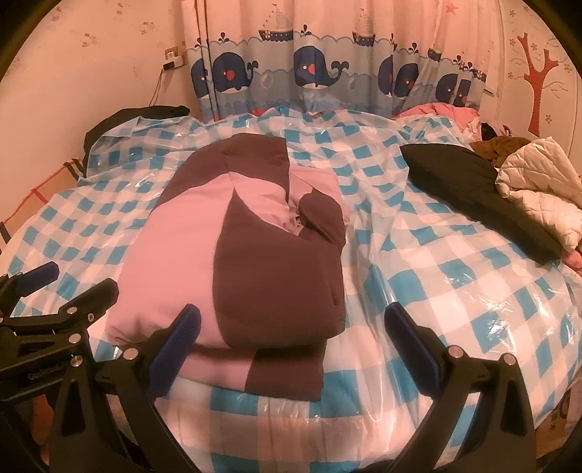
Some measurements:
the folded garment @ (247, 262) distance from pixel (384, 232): 0.229m
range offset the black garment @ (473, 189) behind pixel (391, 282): 0.126m
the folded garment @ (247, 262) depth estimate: 0.184m
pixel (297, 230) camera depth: 0.292m
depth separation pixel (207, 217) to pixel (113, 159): 0.409m
